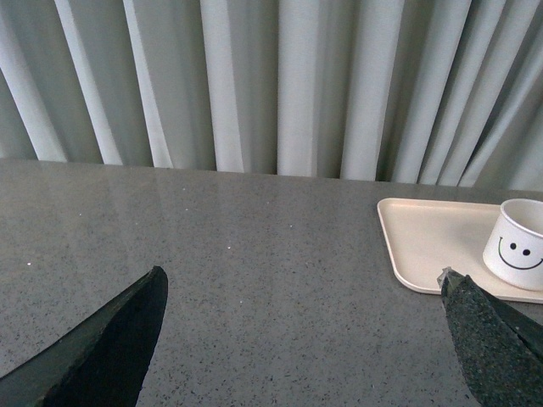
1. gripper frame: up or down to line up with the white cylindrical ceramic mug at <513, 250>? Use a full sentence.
For pointing at the white cylindrical ceramic mug at <513, 250>, the required vertical shift in gripper coordinates is down.
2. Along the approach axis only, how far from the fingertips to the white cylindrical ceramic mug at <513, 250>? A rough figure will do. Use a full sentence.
In the pointing direction, the distance still to close between the jaws and the white cylindrical ceramic mug at <513, 250> is 0.26m.
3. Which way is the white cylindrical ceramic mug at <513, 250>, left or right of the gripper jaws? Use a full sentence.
To line up with the white cylindrical ceramic mug at <513, 250>, the gripper must shift right.
